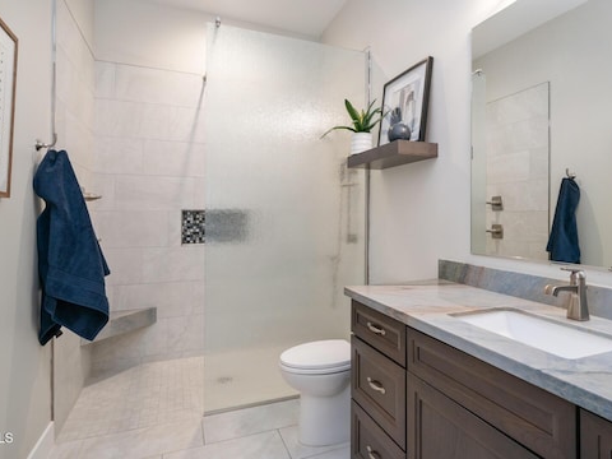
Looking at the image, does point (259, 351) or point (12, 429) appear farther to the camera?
point (259, 351)

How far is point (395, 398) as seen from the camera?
1249 mm

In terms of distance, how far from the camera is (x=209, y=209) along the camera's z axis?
2.22 metres

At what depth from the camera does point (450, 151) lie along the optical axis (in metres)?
1.74

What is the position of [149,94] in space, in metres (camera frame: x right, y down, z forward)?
(-1.25, -1.09, 3.11)

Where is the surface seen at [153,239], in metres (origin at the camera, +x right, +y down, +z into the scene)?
(-1.23, 0.08, 3.14)

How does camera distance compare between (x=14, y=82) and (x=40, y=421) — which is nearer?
(x=14, y=82)

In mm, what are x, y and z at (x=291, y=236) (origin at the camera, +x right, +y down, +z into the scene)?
(-85, 44, 2354)

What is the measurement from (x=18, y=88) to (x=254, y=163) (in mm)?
1088

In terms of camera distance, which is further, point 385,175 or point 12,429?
point 385,175

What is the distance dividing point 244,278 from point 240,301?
14 centimetres

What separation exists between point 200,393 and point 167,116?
2.17 m

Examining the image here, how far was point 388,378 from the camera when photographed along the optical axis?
51.1 inches

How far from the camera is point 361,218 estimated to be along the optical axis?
2.56 m

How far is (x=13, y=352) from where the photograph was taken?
1.52 meters

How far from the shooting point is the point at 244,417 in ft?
7.31

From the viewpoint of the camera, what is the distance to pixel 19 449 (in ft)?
5.22

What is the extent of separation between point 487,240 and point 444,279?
0.32 metres

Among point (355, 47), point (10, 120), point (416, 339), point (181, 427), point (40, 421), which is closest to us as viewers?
point (416, 339)

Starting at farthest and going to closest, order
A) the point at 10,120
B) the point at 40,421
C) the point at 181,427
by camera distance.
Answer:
the point at 181,427 → the point at 40,421 → the point at 10,120

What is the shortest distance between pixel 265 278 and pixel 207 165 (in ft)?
2.50

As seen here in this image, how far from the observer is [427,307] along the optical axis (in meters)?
1.23

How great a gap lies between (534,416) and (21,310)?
6.02ft
